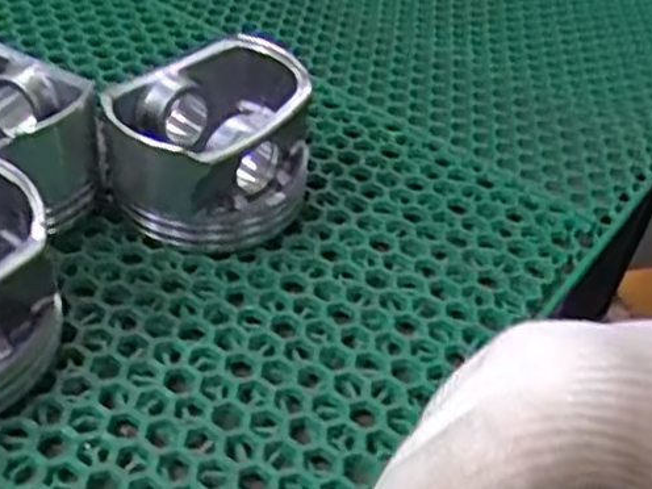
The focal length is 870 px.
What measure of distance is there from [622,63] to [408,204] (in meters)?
0.204

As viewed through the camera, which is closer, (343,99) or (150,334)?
(150,334)

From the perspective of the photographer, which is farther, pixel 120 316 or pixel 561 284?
pixel 561 284

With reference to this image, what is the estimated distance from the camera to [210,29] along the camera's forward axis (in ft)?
1.453

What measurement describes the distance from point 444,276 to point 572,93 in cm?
17.0

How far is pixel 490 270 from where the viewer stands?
13.06 inches

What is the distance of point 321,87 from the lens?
41.5cm

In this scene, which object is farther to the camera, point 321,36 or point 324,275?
point 321,36

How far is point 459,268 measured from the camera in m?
0.330

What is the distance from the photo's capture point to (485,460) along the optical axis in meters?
0.138

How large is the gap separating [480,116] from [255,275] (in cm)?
16.1

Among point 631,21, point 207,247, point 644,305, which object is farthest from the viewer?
point 644,305

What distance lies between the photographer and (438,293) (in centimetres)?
32.0

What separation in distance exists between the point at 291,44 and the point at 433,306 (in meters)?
0.202

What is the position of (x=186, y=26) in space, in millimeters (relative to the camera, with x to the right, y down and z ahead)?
(-72, -112, 444)

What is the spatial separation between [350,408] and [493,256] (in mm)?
95

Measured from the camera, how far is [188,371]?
0.915 feet

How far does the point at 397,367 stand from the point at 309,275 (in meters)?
0.051

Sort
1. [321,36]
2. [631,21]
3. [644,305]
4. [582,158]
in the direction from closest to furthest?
[582,158]
[321,36]
[631,21]
[644,305]

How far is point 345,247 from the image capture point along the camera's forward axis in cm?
33.2

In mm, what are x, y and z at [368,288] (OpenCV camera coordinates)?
(15, 16, 316)

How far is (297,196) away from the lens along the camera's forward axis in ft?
1.127

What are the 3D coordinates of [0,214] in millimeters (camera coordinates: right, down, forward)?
(-106, -10, 279)
